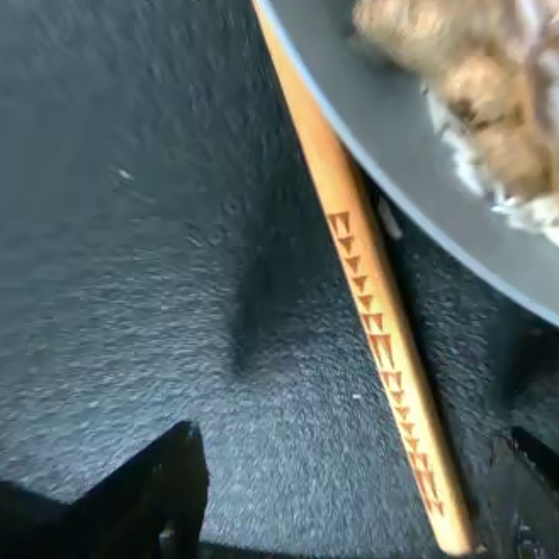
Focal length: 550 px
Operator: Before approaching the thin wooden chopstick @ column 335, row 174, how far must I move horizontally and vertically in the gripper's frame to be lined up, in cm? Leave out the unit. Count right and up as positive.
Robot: -0.2, 4.6
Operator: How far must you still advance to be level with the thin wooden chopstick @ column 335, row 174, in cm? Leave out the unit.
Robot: 1.4
